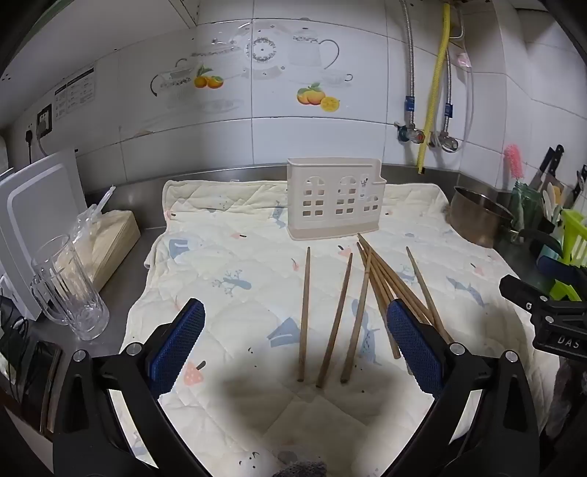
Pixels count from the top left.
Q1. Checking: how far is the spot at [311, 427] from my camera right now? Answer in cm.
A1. 14.7 centimeters

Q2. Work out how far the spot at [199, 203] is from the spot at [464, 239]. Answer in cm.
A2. 61.2 centimeters

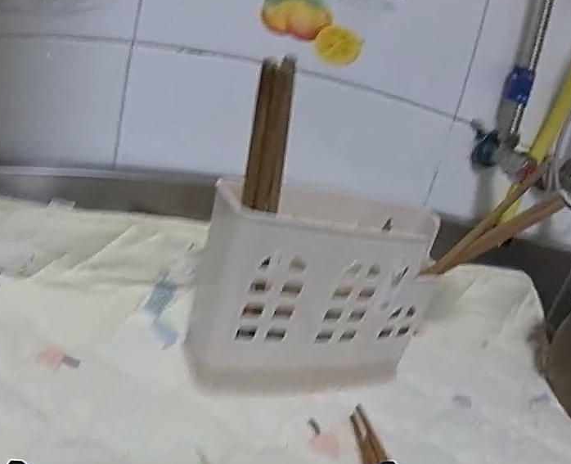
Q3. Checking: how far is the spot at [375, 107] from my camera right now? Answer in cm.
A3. 48.2 centimeters

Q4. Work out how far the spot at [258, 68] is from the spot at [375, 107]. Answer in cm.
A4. 12.5 centimeters

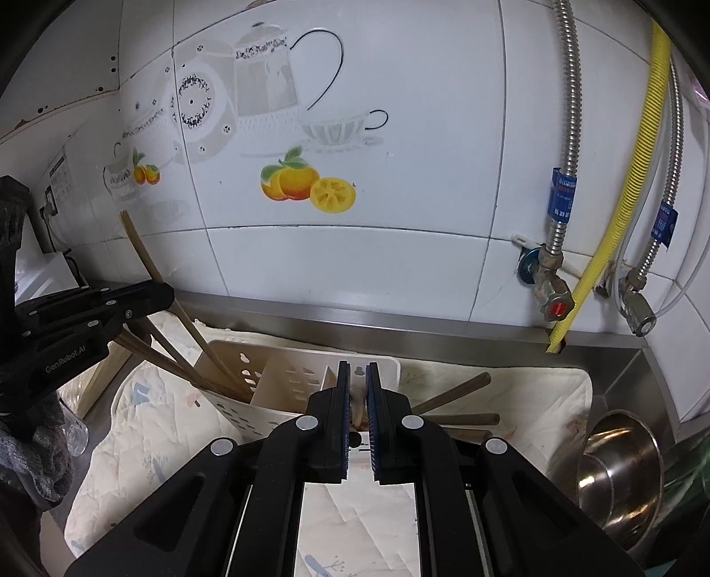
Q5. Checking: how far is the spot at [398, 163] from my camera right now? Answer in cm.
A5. 21.5 centimeters

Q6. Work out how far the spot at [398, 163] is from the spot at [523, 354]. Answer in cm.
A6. 26.4 centimeters

